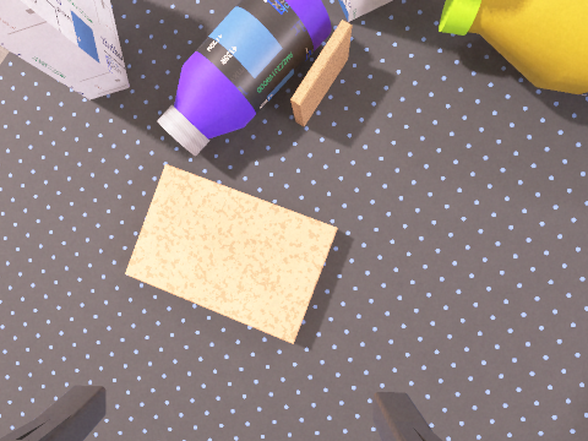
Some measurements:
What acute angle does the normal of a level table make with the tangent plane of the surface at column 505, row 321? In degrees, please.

around 90°

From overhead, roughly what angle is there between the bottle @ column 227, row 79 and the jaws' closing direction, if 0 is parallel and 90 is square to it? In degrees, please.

around 47°

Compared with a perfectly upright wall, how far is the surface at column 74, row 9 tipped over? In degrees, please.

around 0°

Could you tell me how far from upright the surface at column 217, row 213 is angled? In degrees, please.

around 90°

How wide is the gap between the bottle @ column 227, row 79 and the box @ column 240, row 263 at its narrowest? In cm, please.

around 1.2 centimeters

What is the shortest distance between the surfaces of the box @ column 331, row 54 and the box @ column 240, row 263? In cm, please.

around 5.5 centimeters

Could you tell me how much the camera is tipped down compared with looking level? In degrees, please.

around 84°

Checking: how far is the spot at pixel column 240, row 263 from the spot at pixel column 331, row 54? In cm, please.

around 13.1 centimeters

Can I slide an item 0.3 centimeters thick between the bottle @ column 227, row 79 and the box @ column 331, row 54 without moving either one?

yes

